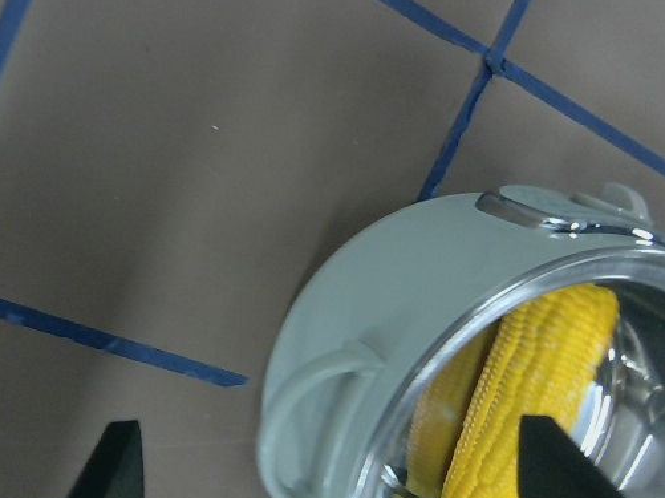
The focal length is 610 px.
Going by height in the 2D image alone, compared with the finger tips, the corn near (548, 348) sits higher.
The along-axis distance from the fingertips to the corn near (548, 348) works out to 0.15 meters.
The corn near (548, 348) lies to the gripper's right.
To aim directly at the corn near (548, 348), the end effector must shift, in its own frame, down.
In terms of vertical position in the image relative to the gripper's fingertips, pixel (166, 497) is further down.
